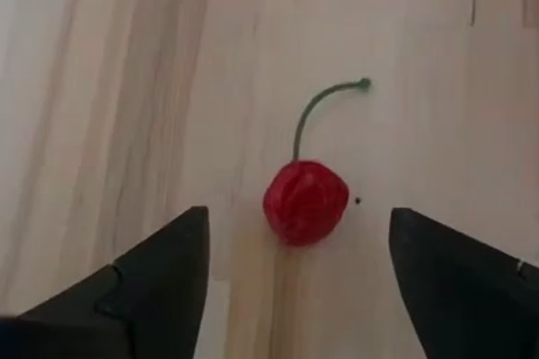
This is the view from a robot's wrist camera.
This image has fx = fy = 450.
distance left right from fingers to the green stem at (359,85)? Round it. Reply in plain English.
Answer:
The off-center distance of the green stem at (359,85) from the gripper centerline is 2 centimeters right.
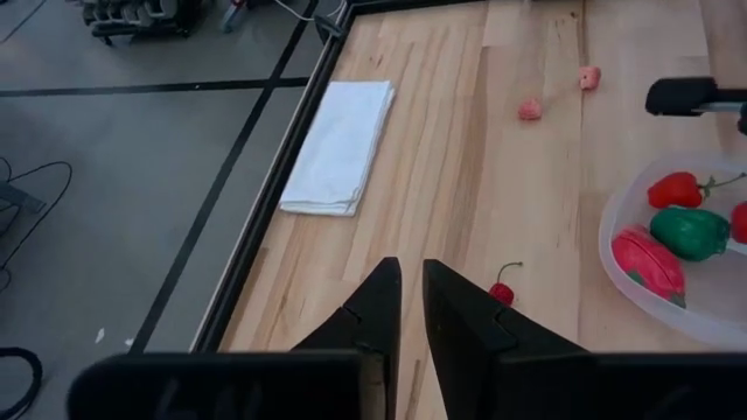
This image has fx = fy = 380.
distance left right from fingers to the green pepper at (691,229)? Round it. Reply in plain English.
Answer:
The off-center distance of the green pepper at (691,229) from the gripper centerline is 27 centimeters right.
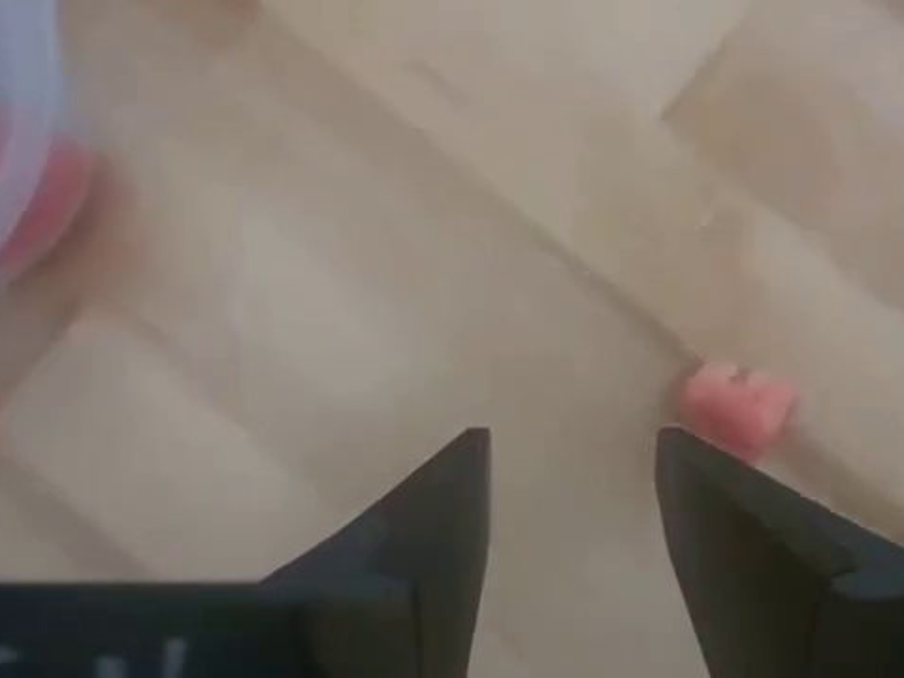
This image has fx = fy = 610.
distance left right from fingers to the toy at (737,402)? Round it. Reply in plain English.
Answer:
The off-center distance of the toy at (737,402) from the gripper centerline is 4 centimeters right.
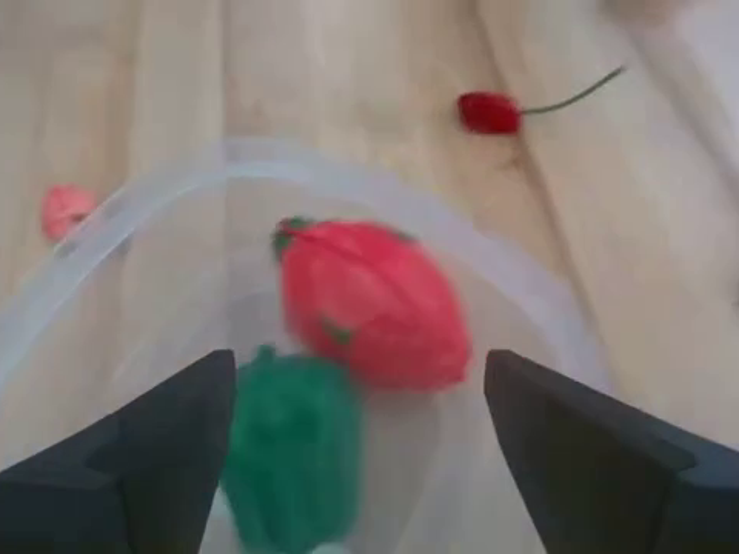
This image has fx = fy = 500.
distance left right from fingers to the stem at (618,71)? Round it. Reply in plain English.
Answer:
The off-center distance of the stem at (618,71) from the gripper centerline is 13 centimeters right.
